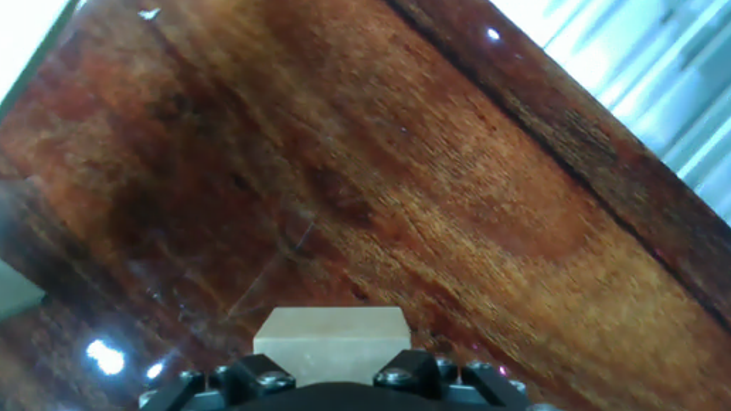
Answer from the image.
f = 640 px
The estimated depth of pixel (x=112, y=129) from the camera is 22.4 inches.
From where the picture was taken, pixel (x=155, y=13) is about 22.1 inches away.
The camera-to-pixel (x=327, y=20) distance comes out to 22.2 inches.
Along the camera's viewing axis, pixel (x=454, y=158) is 22.6 inches out.
